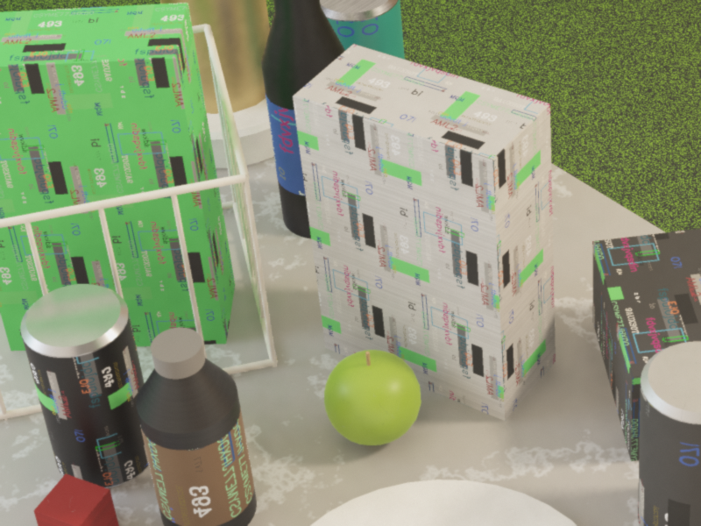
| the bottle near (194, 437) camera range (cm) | 106 |
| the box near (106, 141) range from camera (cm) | 115 |
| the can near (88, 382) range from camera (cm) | 110 |
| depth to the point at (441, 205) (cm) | 109 |
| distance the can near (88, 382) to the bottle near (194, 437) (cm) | 8 |
